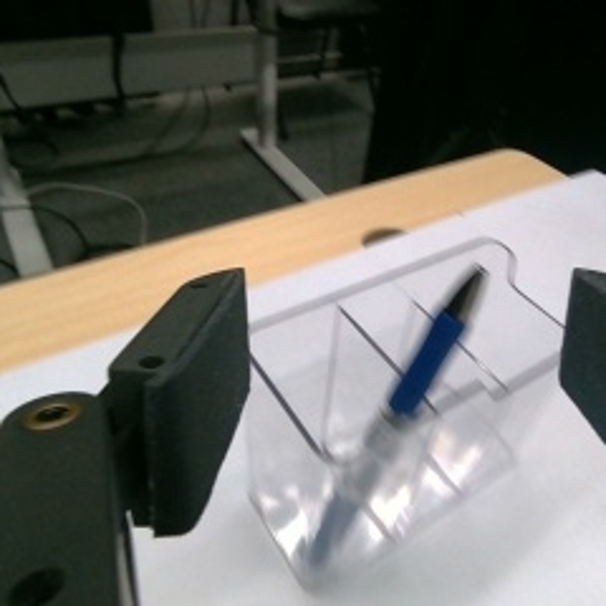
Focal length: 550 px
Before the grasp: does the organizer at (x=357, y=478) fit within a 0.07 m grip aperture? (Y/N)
N
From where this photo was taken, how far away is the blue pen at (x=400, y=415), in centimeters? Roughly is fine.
Somewhere near 17 cm.
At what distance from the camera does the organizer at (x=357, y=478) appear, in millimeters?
I'd estimate 175 mm.
